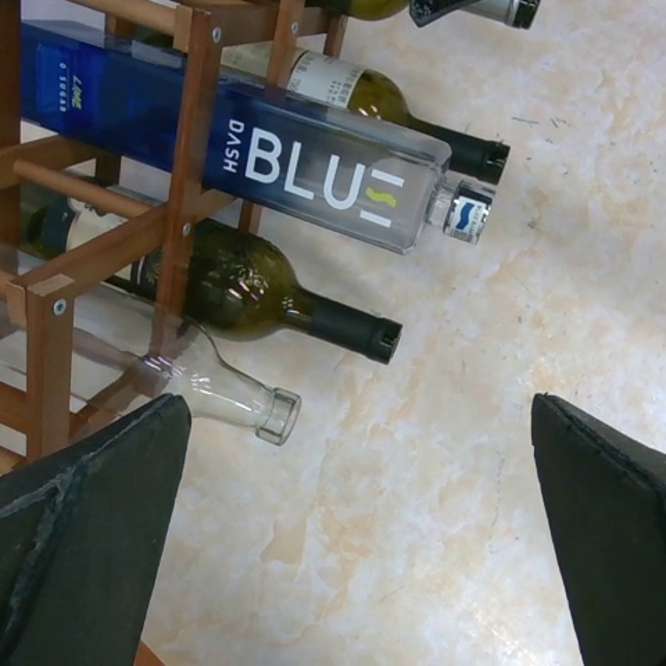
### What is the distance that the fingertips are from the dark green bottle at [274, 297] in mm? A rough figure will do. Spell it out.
two hundred fifty-five millimetres

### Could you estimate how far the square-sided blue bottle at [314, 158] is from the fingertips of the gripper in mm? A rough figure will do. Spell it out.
two hundred twenty-five millimetres

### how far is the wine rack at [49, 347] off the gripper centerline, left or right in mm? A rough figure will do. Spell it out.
left one hundred thirty-four millimetres

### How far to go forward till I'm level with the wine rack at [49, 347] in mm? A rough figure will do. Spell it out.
eighty-one millimetres

